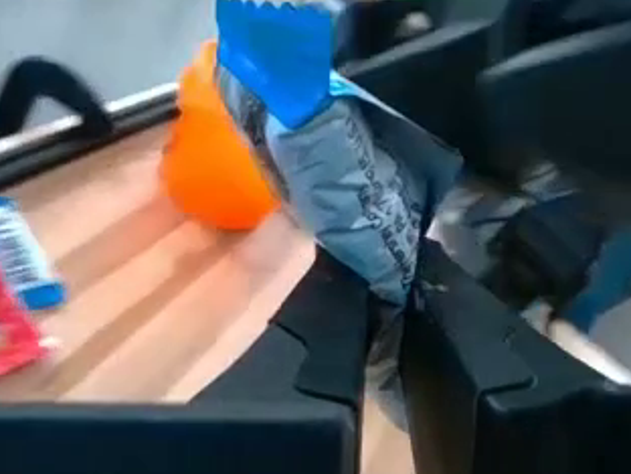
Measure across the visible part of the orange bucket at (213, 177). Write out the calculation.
Actual size ≈ 12.9 cm
Opposite edges: (180, 90), (235, 230)
Apparent size = √((235 - 180)² + (230 - 90)²) = 150 px
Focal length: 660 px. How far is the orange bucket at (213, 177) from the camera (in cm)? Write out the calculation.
Depth = focal length · actual size / apparent size = 660 · 12.9 / 150 = 56.8 cm
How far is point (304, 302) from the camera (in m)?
0.080
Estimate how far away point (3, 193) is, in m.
0.464
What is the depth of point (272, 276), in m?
0.562
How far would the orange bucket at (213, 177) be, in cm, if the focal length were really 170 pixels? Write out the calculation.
Depth = focal length · actual size / apparent size = 170 · 12.9 / 150 = 14.6 cm
